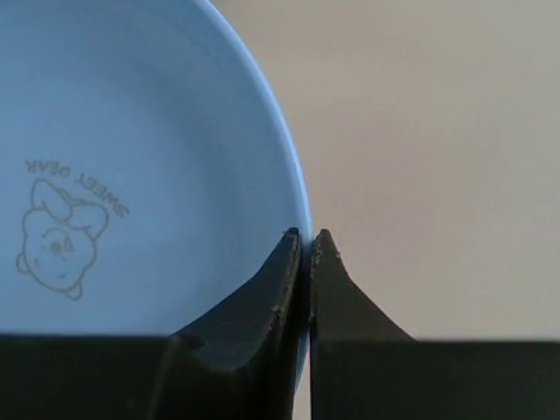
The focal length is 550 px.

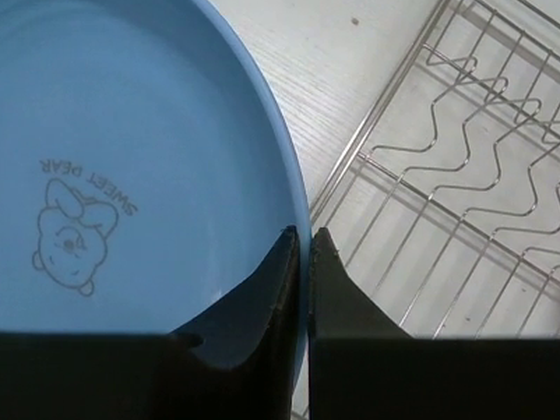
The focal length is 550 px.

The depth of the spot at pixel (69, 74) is 189 mm.
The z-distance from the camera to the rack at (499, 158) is 455 mm.
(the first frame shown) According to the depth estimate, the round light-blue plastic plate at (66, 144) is 193 mm from the camera.
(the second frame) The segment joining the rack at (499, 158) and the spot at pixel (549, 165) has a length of 48 mm.
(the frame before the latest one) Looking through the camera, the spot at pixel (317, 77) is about 520 mm away.
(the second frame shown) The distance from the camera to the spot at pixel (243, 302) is 94 mm.
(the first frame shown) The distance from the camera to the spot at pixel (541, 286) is 424 mm.
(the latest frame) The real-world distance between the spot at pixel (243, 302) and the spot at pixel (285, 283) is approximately 12 mm.
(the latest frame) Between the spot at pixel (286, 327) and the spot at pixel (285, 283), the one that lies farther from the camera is the spot at pixel (285, 283).
